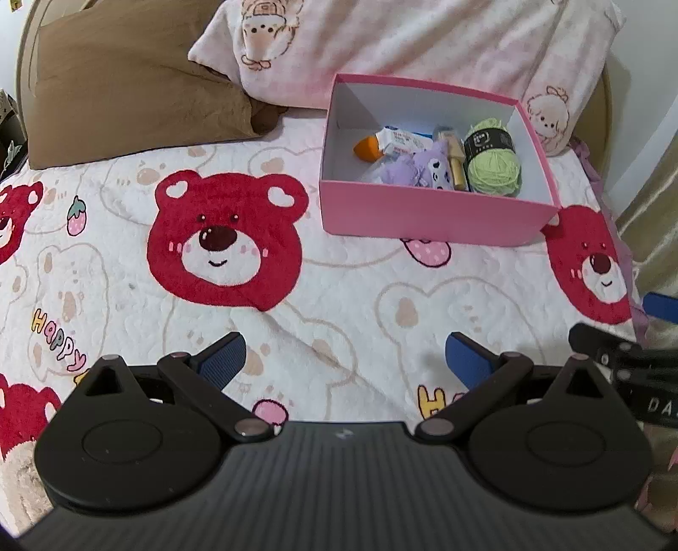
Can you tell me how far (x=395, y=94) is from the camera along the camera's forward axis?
417mm

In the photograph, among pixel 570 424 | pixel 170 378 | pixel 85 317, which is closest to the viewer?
pixel 570 424

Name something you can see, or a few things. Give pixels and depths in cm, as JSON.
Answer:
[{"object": "bear-print blanket", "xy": [229, 254], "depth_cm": 39.6}, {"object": "brown pillow", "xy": [127, 85], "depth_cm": 37.6}, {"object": "pink box", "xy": [432, 212], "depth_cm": 35.0}, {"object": "purple plush toy", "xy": [424, 168], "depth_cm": 37.7}, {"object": "green yarn ball", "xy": [494, 168], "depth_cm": 39.1}, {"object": "white packet", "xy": [405, 142], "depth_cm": 40.7}]

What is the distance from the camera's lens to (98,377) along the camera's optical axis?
72 mm

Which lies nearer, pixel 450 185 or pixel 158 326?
pixel 158 326

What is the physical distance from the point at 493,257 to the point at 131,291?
1.642 feet

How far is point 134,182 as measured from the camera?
0.44m

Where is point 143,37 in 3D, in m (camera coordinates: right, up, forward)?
(-0.336, 0.395, 0.335)

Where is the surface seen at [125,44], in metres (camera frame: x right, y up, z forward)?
(-0.376, 0.395, 0.335)

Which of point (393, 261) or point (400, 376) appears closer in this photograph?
point (400, 376)

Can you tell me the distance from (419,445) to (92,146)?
67.9cm

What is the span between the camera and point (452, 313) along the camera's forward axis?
0.38 metres

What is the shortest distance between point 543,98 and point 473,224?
0.986 feet

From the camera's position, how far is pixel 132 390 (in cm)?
6.8

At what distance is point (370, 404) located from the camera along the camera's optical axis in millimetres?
327

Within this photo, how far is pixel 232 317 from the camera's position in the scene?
360 mm

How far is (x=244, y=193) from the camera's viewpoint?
431 millimetres

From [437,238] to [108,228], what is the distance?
0.50m
